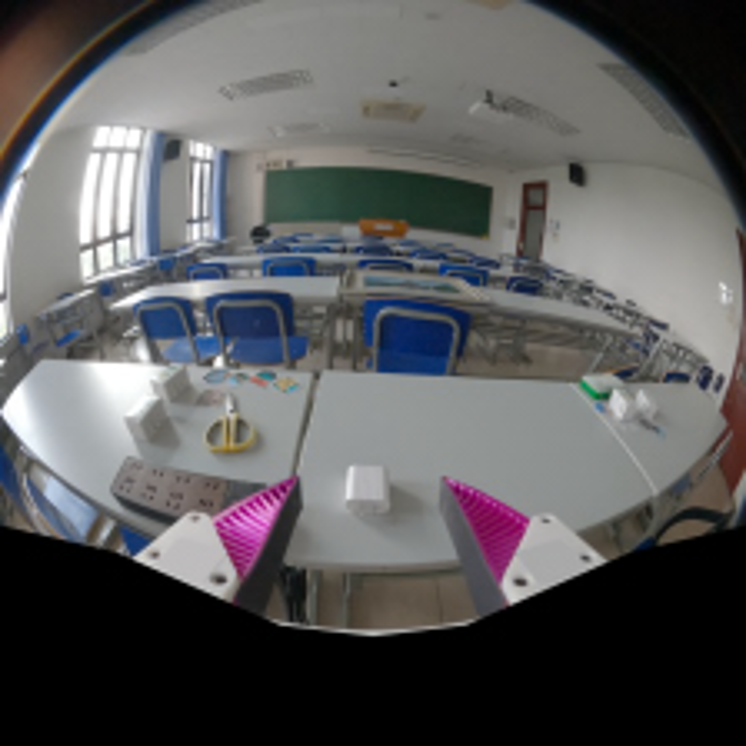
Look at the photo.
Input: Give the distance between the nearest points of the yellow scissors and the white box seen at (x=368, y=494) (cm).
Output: 15 centimetres
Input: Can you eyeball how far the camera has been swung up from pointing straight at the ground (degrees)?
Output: 60 degrees
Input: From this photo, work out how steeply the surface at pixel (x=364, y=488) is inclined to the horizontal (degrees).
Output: 6 degrees
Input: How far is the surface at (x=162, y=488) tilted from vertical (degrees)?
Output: 89 degrees
